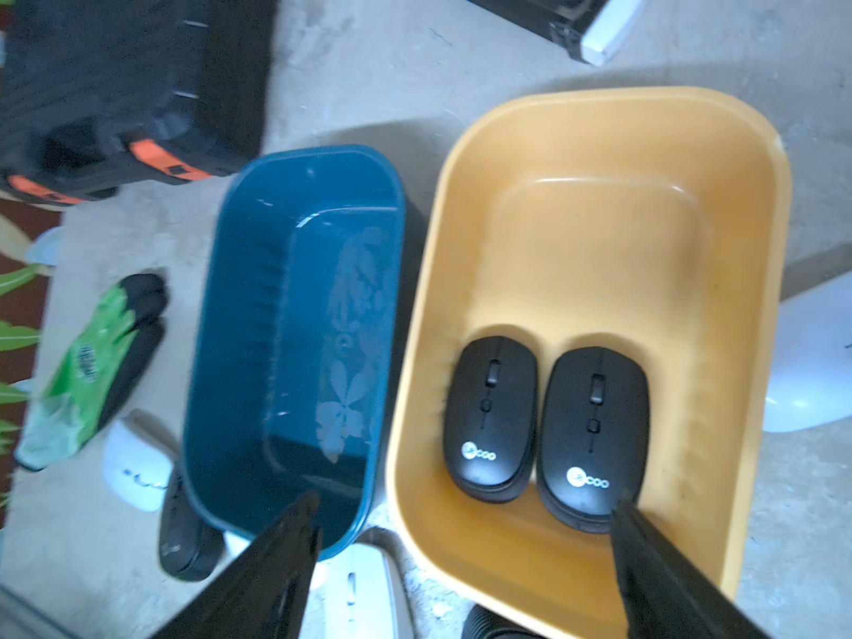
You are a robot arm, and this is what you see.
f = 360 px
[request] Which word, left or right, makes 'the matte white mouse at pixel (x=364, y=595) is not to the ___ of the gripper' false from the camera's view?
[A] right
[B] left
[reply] B
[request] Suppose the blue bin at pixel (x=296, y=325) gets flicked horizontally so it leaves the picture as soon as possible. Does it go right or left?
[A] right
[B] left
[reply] B
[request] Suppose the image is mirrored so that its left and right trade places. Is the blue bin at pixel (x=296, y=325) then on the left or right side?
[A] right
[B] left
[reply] A
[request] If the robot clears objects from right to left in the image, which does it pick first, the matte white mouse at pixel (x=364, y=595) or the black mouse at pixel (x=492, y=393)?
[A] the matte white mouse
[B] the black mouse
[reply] B
